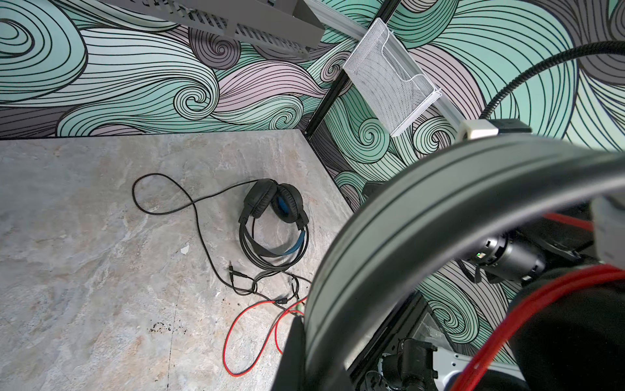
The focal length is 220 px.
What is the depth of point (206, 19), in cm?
31.7
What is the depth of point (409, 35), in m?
0.642
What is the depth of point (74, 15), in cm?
35.9
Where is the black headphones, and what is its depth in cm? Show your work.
Location: (283, 196)
Endpoints: (264, 256), (283, 183)
Size in the image = √((283 − 264)² + (256 − 183)²) = 75 px
Actual size ≈ 18.0 cm
Distance from the camera = focal length × actual size ÷ size in the image = 220 × 18.0 ÷ 75 = 52.8 cm
